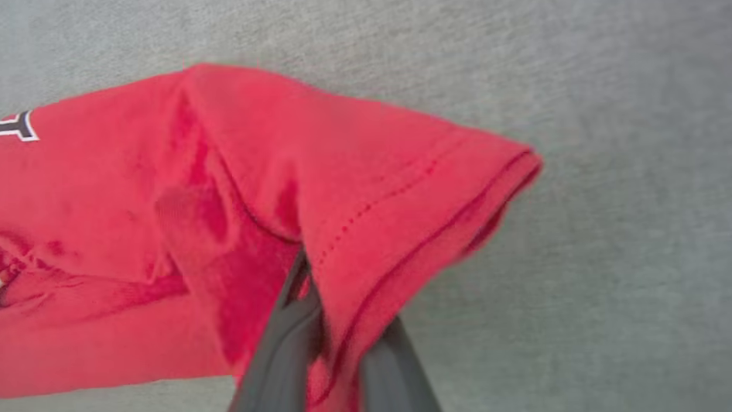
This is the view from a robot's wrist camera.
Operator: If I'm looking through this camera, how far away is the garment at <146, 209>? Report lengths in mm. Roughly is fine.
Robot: 165
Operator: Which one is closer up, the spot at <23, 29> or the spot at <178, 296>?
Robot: spot at <178, 296>
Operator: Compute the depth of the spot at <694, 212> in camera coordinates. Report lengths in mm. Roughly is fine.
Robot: 122
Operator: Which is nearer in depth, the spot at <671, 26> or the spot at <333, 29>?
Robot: spot at <671, 26>
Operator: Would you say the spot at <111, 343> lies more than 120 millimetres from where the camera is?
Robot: Yes
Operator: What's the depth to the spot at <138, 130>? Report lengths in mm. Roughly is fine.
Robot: 169
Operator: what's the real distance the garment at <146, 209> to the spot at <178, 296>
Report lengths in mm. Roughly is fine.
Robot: 43
